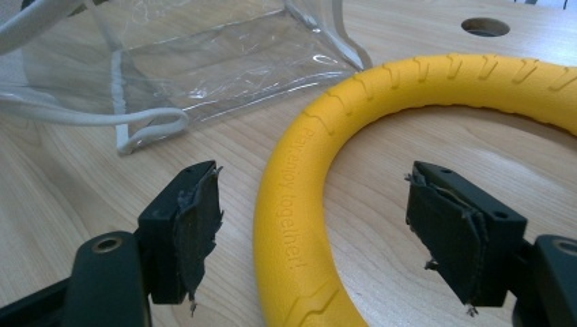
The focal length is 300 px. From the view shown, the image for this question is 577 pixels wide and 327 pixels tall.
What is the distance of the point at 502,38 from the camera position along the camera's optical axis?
12.67 inches

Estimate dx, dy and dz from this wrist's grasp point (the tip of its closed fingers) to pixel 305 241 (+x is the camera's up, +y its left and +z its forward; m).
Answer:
(-0.032, 0.000, 0.034)

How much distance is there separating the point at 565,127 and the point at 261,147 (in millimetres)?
230

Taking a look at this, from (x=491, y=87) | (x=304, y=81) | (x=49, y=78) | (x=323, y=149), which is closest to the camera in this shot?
(x=323, y=149)

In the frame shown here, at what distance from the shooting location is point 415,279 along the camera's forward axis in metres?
0.168

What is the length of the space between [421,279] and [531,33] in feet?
1.064

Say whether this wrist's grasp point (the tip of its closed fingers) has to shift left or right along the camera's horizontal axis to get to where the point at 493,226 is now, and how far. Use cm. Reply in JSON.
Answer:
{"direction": "right", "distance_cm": 3.7}

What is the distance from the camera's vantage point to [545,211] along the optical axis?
18.6 cm

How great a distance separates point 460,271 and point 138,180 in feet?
0.745

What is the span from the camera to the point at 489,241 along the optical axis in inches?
2.62

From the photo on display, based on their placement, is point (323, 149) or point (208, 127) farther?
point (208, 127)

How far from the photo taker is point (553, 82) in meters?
0.210

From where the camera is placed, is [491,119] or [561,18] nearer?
[491,119]

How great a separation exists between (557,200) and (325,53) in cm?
24.0

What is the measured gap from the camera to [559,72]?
0.210m

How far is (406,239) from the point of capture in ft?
0.604

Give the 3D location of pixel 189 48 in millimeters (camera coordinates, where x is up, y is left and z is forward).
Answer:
(142, 122, 365)

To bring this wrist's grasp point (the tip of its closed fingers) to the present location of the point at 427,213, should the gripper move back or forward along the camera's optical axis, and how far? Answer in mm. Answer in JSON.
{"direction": "back", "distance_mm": 25}

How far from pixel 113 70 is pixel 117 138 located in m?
0.128

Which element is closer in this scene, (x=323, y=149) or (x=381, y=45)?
(x=323, y=149)

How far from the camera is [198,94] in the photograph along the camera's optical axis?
0.300m

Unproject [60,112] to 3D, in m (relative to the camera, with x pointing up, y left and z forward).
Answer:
(0.030, 0.135, 0.174)

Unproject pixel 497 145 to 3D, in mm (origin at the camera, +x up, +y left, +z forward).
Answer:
(14, -159, 224)

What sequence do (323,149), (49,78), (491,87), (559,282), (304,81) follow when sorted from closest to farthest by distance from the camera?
(559,282), (323,149), (491,87), (304,81), (49,78)

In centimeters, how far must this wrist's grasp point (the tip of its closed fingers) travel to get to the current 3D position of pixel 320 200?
6.6

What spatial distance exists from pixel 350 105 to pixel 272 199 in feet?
0.313

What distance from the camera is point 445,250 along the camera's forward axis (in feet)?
0.263
